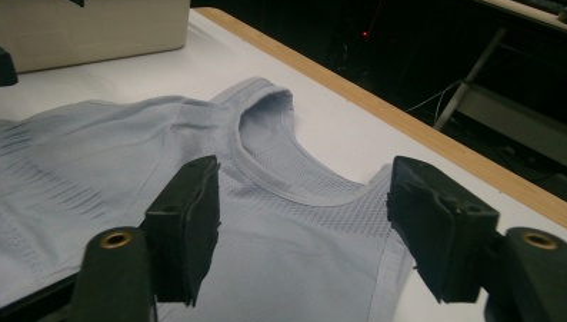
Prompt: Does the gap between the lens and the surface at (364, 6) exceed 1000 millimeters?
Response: Yep.

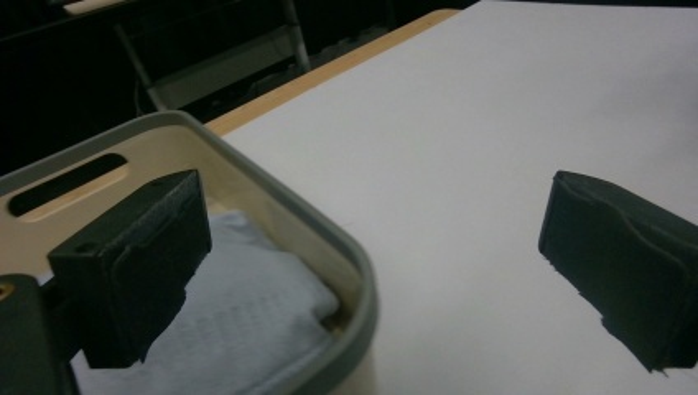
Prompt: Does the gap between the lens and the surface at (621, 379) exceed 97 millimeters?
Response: Yep.

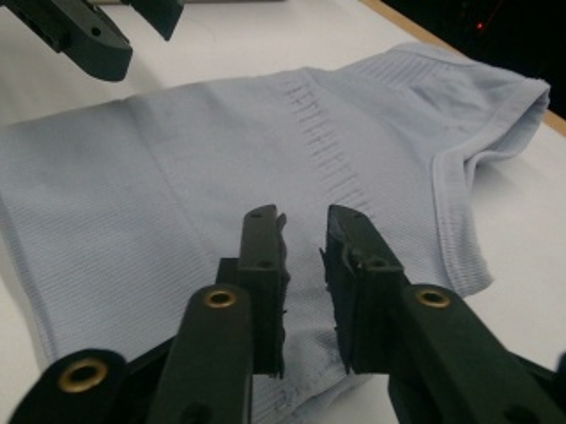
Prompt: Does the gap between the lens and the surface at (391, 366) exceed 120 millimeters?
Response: Nope.

